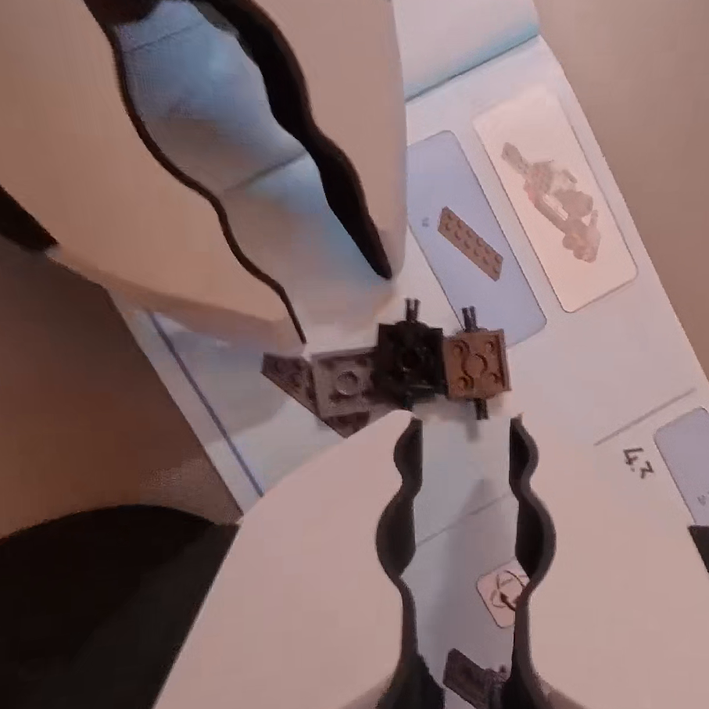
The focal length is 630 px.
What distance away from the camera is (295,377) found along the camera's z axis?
0.554ft

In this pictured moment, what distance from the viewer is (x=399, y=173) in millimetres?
141

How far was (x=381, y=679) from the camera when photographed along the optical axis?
67 millimetres

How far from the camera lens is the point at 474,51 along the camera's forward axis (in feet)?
0.568

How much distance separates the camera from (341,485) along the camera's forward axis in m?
0.104

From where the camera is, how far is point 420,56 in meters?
0.174

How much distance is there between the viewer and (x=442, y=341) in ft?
0.518

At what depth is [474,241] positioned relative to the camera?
0.553ft

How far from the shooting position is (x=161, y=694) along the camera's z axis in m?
0.070
